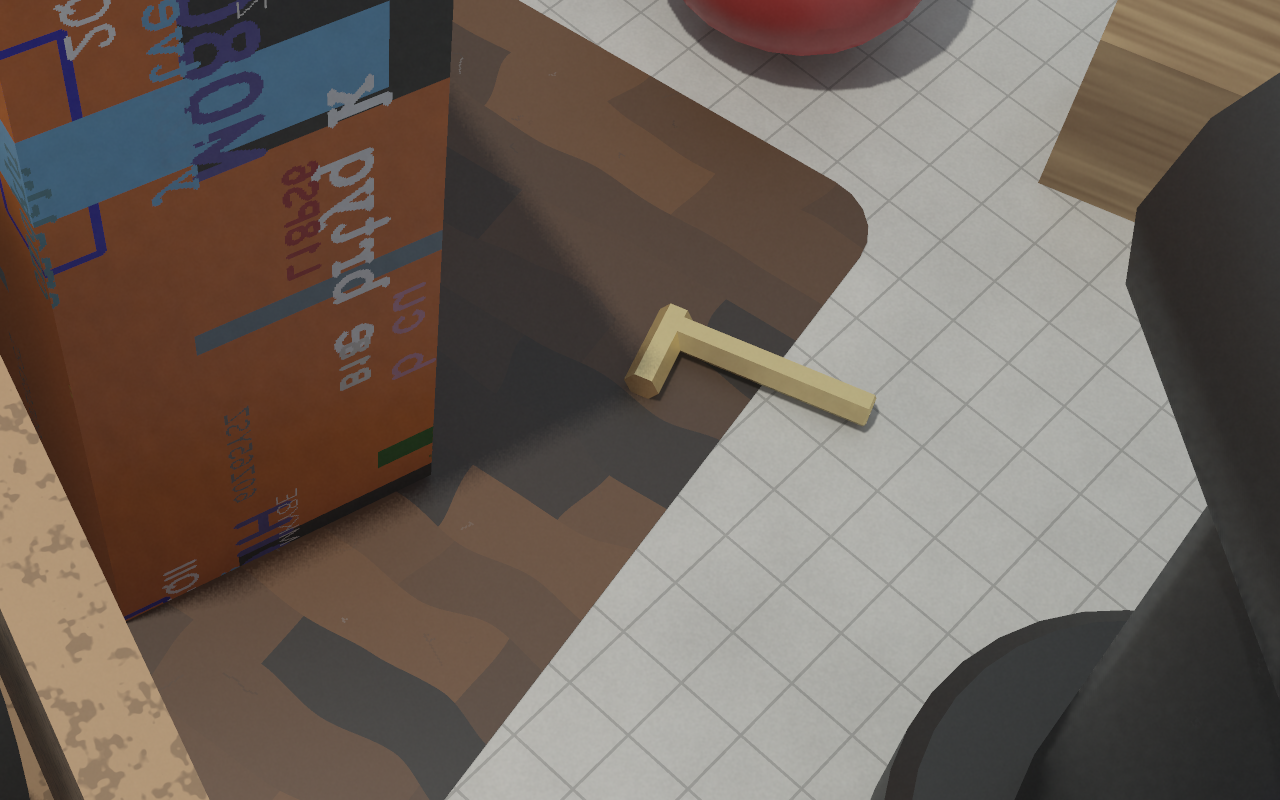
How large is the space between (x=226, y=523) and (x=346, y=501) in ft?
0.090

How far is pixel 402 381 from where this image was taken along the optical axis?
36.9 cm

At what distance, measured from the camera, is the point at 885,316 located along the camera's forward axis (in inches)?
17.26

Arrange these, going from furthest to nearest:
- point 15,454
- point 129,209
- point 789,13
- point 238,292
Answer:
point 789,13 → point 238,292 → point 129,209 → point 15,454

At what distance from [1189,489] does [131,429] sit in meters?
0.215

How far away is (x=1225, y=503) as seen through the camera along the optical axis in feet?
0.771

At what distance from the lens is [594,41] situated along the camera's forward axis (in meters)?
0.471

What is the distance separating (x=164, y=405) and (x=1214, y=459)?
171 millimetres

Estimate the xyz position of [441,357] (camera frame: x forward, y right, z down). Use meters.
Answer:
(0.420, -0.040, -0.009)

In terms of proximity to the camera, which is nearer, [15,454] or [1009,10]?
[15,454]

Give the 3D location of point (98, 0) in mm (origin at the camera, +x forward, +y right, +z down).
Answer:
(253, -66, -49)

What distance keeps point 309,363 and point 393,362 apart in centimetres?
2.0

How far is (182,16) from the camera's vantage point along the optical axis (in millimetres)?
263

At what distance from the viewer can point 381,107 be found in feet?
0.991

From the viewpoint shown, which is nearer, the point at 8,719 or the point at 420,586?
the point at 8,719

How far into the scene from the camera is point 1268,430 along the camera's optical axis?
222 millimetres

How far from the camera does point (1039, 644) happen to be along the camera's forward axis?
36.1cm
